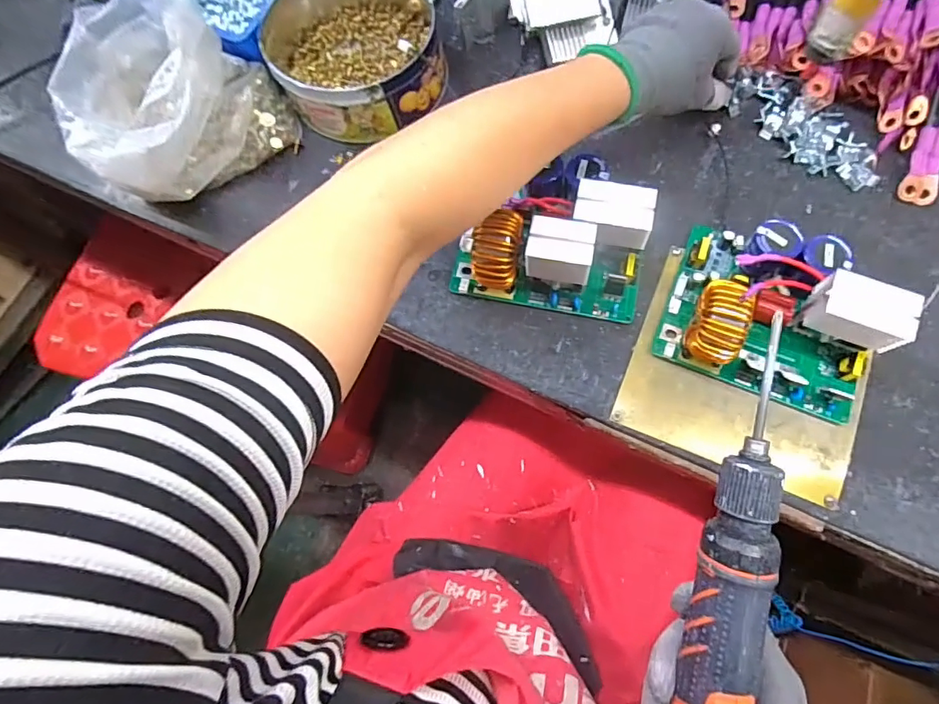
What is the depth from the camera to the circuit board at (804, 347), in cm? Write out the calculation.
Edges: (683, 253), (914, 341)
Real span parallel to the image plane ~ 17.9 cm
Span in the image = sqrt((914 - 683)**2 + (341 - 253)**2) = 247 px
Focal length ~ 500 px
Depth = focal length * real span / span in the image = 500 * 17.9 / 247 = 36.2 cm
